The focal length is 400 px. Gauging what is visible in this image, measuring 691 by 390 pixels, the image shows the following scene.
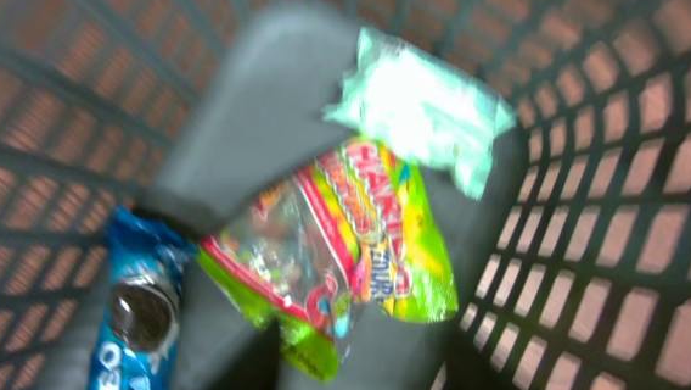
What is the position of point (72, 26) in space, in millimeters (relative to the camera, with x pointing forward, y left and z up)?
(163, 111, 69)

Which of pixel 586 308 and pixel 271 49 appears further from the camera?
pixel 271 49

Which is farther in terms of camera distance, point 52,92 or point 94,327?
point 94,327

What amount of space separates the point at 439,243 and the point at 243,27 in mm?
199

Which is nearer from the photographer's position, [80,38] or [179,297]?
[80,38]

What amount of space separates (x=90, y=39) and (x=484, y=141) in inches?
8.71

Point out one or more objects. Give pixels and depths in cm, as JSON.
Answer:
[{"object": "pale green packet", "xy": [423, 105], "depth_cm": 26.0}, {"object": "blue Oreo biscuit pack", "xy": [138, 324], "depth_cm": 23.4}]

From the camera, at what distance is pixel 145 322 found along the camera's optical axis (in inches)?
9.30

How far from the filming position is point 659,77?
0.18 m

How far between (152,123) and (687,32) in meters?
0.28

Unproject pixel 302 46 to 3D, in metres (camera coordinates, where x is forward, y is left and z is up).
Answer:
(0.296, 0.032, 0.111)

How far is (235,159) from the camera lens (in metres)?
0.29

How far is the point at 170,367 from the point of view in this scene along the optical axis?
257mm

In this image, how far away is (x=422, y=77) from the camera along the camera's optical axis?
10.29 inches

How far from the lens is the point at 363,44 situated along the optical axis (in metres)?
0.29

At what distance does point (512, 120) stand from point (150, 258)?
0.851 ft

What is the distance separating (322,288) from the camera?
24.6cm

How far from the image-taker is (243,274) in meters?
0.26
